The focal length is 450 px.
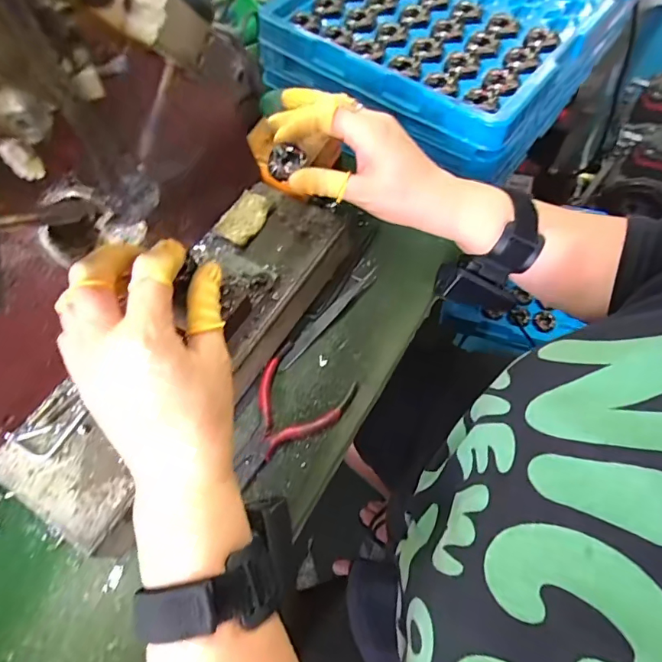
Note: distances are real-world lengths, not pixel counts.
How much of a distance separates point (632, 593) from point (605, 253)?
26.2 cm

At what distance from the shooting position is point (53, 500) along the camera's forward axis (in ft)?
0.927

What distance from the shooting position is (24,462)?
294 millimetres

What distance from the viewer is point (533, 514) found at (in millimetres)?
212

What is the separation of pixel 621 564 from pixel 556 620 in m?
0.033

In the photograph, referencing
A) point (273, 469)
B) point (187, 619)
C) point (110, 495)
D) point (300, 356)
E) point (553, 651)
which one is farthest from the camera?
point (300, 356)

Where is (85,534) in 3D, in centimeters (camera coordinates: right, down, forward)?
(-14.8, 12.3, 27.3)

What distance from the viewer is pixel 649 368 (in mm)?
210

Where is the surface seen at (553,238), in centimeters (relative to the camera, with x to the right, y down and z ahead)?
(17.2, -7.2, 34.9)

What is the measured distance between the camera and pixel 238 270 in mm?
345

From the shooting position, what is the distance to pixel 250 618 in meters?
0.218

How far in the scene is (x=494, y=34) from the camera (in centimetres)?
43.0

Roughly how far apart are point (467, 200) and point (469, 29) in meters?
0.214

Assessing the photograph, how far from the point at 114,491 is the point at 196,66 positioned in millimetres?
245

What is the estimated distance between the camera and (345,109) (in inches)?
12.94

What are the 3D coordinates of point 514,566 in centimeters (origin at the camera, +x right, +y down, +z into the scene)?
(8.3, 10.6, 20.4)

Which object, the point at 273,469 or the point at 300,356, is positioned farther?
the point at 300,356

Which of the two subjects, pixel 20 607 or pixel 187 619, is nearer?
pixel 187 619

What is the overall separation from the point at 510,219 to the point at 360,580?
335mm

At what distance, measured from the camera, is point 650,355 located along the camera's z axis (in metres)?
0.213

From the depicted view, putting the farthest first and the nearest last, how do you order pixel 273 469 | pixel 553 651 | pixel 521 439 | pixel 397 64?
pixel 397 64 > pixel 273 469 > pixel 521 439 > pixel 553 651

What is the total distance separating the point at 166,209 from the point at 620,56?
1580 mm

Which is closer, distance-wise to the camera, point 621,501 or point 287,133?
point 621,501
